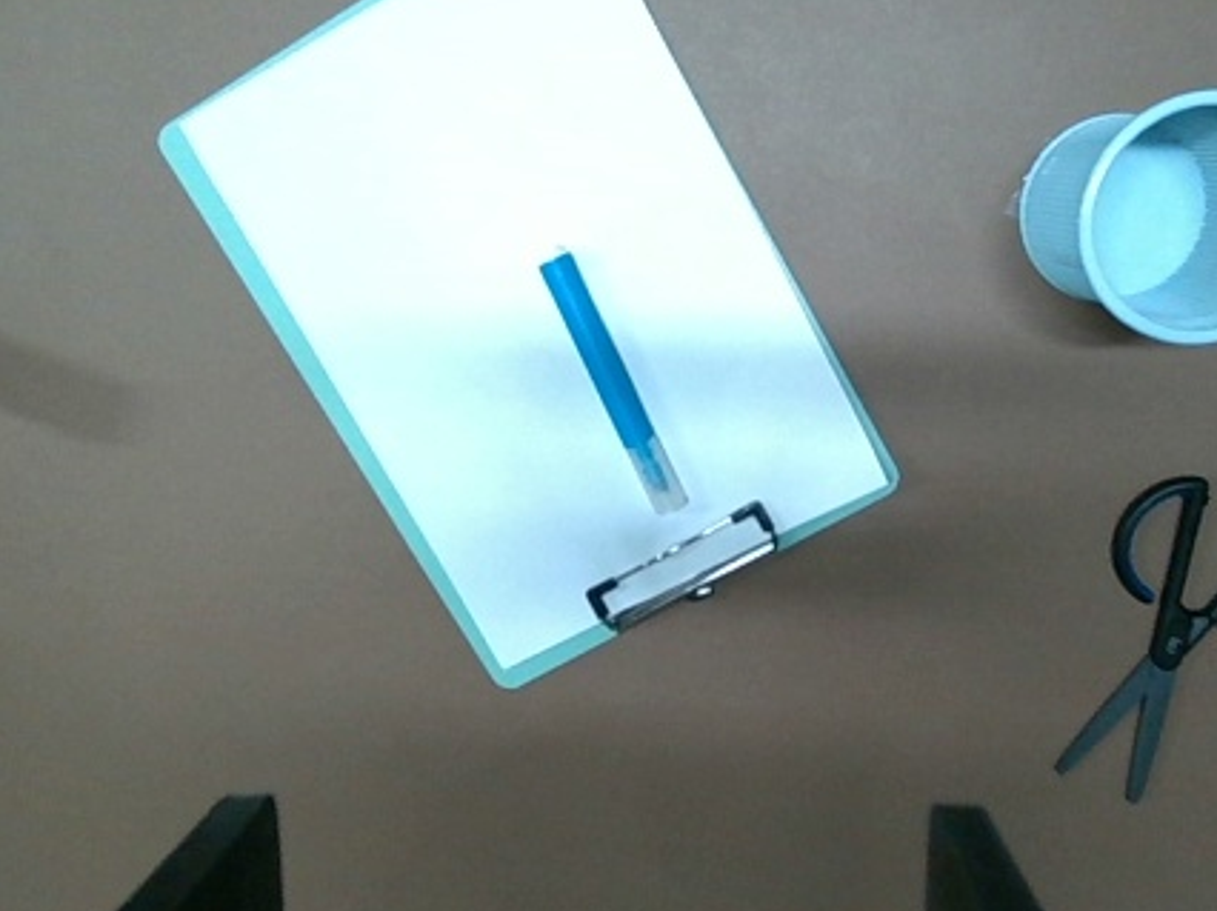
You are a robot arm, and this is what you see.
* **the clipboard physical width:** 221 millimeters.
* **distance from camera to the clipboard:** 504 millimeters.
